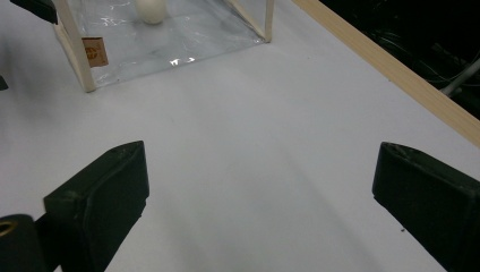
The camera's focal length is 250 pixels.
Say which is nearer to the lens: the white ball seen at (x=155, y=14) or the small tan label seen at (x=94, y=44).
the small tan label
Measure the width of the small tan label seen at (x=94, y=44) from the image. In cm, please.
1.6 centimetres
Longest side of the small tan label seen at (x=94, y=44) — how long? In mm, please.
29 millimetres
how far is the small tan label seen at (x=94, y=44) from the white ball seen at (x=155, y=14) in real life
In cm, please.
12.9 centimetres
